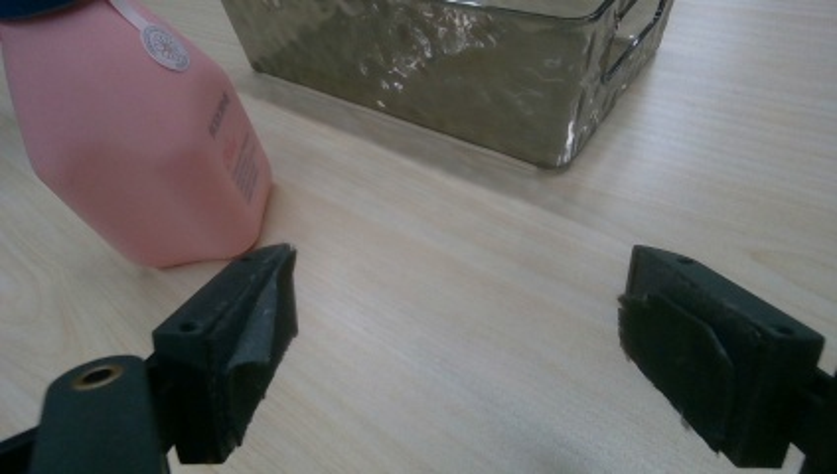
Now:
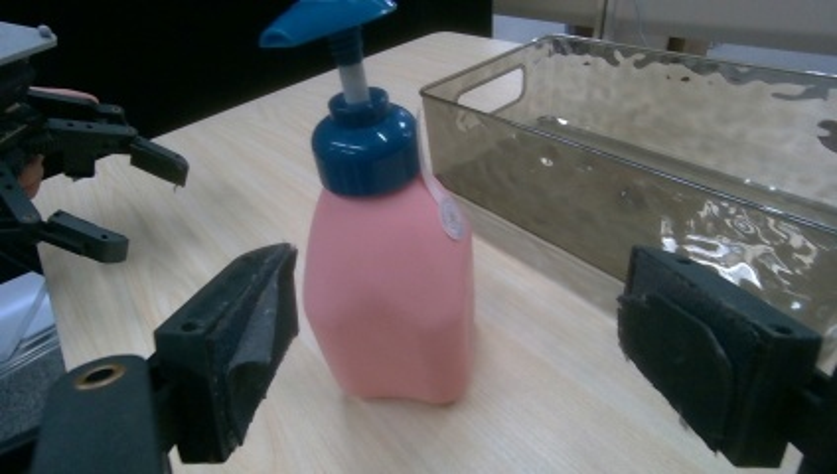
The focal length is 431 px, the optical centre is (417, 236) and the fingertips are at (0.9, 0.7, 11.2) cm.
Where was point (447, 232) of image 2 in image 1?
[158, 60]
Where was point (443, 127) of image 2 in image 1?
out of view
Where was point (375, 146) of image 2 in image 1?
out of view
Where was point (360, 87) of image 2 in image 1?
out of view
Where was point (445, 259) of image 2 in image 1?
[160, 90]
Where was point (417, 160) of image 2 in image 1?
out of view
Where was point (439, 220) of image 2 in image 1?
[143, 46]
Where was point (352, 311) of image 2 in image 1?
[76, 159]
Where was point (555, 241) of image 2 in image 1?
[362, 102]
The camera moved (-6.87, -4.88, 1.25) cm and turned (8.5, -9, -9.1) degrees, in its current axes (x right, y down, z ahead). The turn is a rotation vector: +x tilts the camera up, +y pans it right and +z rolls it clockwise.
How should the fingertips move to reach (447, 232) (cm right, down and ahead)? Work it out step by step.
In image 1: (158, 60)
Lens distortion: small
Corrected for the turn = (158, 60) rotated by (-8.5, 9, 9.1) degrees = (275, 111)
Disparity in x = 275 - 447 = -172 px
Pixels from centre = 275 - 417 = -142 px
Depth = (focal length * move right - pixels from centre * move ahead) / disparity = (431 * (-6.87) - (-142) * 1.25) / (-172) = (-2960.97 - (-177.5)) / (-172) = -2783.47 / (-172) = 16.2 cm
Right of the camera = (x - centre x) * depth / focal length = (447 - 417) * 16.2 / 431 = 1.1 cm
Down from the camera = (y - centre y) * depth / focal length = (232 - 236) * 16.2 / 431 = -0.2 cm
From the fingertips = (right, down, depth) - fingertips = (1.1, -0.2, 16.2) - (0.9, 0.7, 11.2) = (0.2, -0.9, 5.0) cm
Would the fingertips close on that exact spot? no
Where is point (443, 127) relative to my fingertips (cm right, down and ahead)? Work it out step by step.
In image 1: out of view, so can't triangulate
Estimated depth ≈ 30.1 cm
Right of the camera = (x - centre x) * depth / focal length = (443 - 417) * 30.1 / 431 = 1.8 cm
Down from the camera = (y - centre y) * depth / focal length = (127 - 236) * 30.1 / 431 = -7.6 cm
From the fingertips = (right, down, depth) - fingertips = (1.8, -7.6, 30.1) - (0.9, 0.7, 11.2) = (0.9, -8.3, 18.9) cm
Would the fingertips close on that exact spot? no
